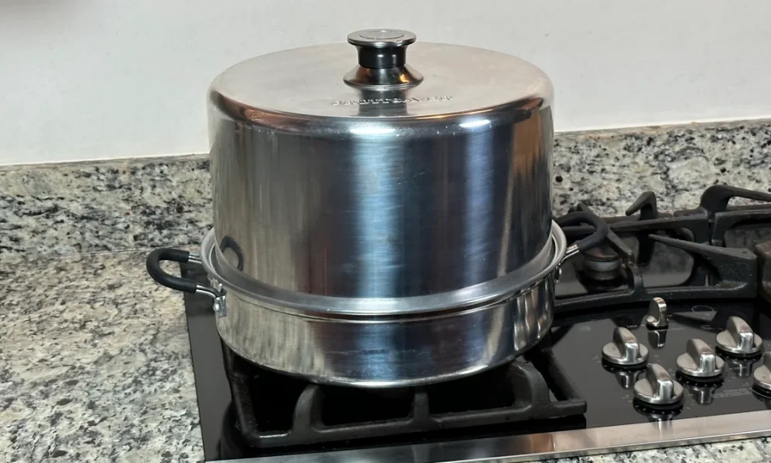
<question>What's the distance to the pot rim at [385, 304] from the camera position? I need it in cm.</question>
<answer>The camera is 106.7 cm from the pot rim at [385, 304].</answer>
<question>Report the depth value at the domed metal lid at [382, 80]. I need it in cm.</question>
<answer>Maybe 111.4 cm.</answer>
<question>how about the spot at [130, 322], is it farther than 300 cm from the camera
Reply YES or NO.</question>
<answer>NO</answer>
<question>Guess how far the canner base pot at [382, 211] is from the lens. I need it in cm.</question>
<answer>I'd say 104.5 cm.</answer>
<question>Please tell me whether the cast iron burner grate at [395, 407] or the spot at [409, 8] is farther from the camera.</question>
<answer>The farther one is the spot at [409, 8].</answer>
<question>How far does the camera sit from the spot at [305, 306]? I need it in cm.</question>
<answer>Looks like 108.0 cm.</answer>
